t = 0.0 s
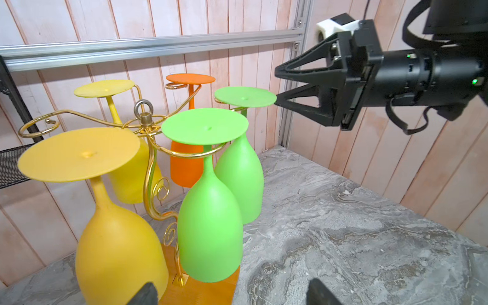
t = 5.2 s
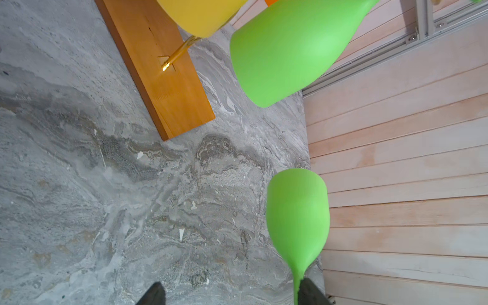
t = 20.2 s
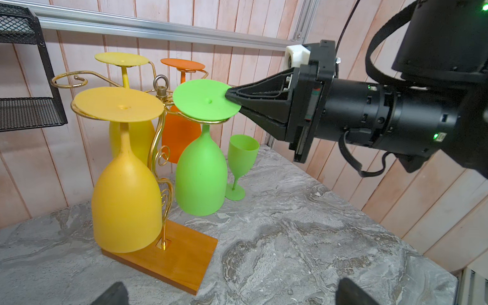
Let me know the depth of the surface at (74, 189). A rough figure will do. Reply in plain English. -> About 49 cm.
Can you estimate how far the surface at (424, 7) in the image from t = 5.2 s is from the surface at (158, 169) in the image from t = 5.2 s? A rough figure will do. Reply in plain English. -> Looks like 72 cm.
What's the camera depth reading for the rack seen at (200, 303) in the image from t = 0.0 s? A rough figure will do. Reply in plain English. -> Estimated at 35 cm.
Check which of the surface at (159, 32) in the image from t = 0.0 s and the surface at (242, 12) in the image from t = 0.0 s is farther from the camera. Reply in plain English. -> The surface at (242, 12) in the image from t = 0.0 s, I'd say.
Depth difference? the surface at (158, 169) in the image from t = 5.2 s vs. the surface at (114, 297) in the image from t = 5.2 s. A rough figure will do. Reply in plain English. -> 8 cm farther.
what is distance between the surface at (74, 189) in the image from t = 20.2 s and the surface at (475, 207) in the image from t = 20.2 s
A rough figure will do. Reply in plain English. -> approx 101 cm
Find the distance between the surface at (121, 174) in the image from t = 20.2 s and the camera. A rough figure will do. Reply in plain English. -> Roughly 21 cm.
